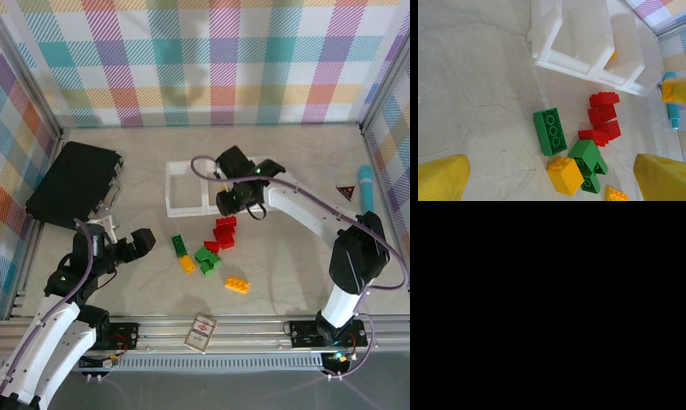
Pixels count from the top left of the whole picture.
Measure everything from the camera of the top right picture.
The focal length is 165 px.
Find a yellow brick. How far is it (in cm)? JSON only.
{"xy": [564, 175], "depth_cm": 21.9}
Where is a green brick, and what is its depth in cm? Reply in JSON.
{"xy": [550, 131], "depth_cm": 24.3}
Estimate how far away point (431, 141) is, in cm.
16.4
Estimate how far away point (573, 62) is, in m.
0.27
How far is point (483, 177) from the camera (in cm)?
18.6
